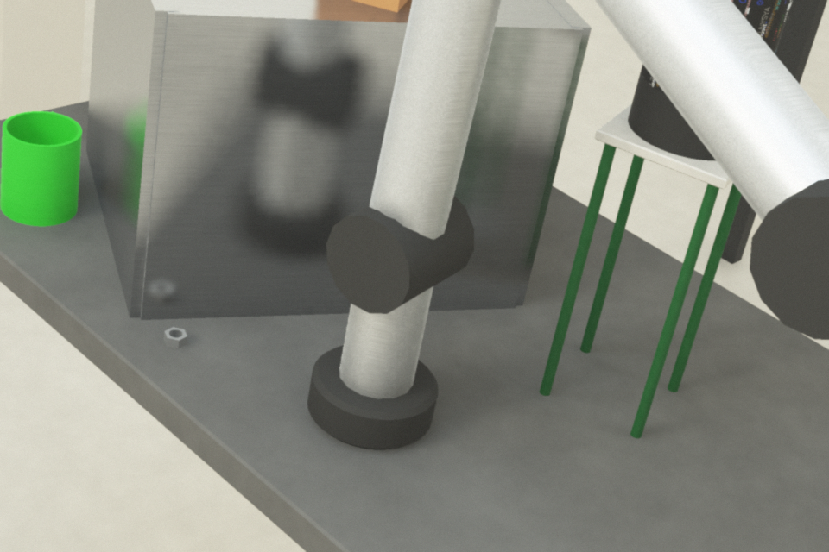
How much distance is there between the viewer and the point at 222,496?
2235 millimetres

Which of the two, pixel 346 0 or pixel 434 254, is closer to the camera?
pixel 434 254

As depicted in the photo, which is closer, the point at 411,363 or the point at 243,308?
the point at 411,363

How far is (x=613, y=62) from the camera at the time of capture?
3977 mm

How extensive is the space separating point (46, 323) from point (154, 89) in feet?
5.019

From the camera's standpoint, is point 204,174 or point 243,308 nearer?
point 204,174

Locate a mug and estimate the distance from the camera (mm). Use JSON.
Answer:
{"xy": [40, 169], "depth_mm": 1251}

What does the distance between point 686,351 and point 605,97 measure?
103.50 inches

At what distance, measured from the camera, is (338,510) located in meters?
1.032

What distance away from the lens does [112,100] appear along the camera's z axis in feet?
4.087

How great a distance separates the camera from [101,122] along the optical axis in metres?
1.310

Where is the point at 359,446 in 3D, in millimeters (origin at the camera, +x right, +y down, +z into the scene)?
(-40, 125, 1089)

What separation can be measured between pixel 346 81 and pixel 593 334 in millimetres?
307

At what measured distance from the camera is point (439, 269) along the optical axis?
103.6 centimetres

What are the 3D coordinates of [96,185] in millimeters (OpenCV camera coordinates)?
(-289, -82, 1349)

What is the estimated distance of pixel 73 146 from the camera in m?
1.259

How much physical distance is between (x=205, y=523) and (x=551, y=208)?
0.940 m

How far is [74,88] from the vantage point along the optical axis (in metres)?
2.953
